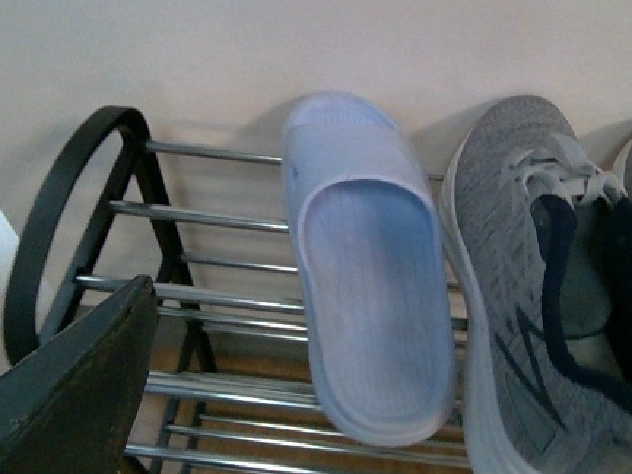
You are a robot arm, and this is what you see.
1. Give the horizontal offset in the image from the fingertips to the grey sneaker at 549,248. (Unit: inches) Just the number. Use signs: + is right.
+3.3
2. I need the approach-axis distance from the fingertips to the grey sneaker at 549,248. (Unit: inches) Just the number.
5.5
